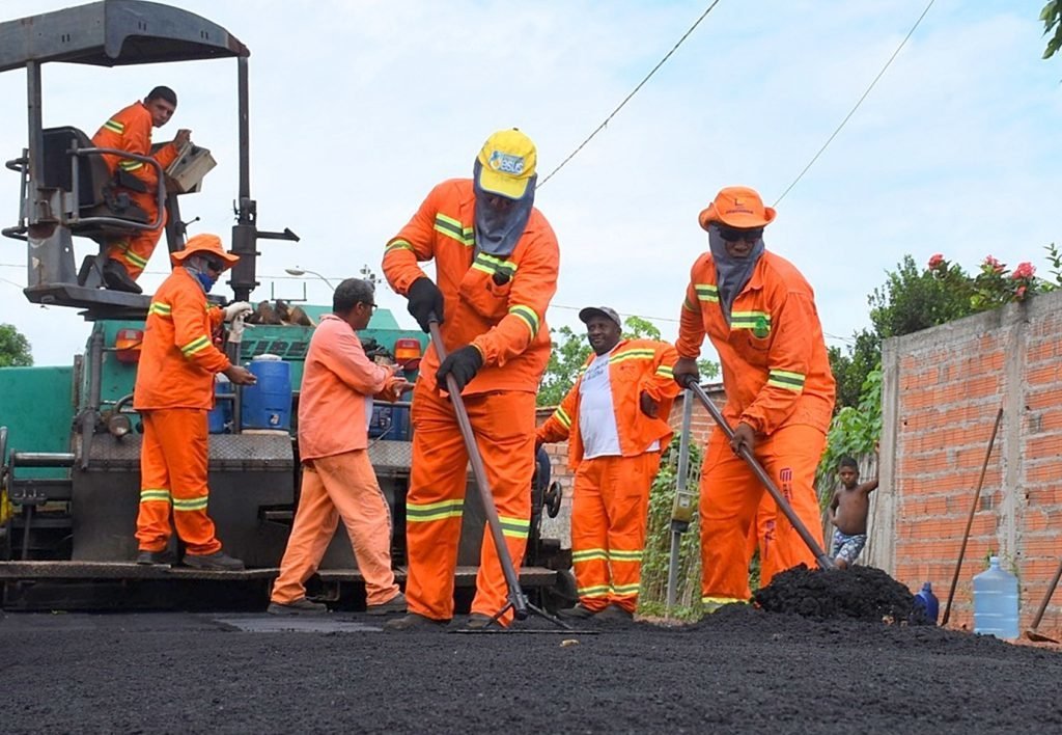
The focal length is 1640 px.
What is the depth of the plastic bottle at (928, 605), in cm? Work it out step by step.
Opposite edges: (921, 587), (936, 623)
Actual size ≈ 22.2 cm
Size in pixels = sqrt((936 - 921)^2 + (623 - 587)^2) = 39 px
Depth = focal length * actual size / size in pixels = 1640 * 22.2 / 39 = 933.5 cm
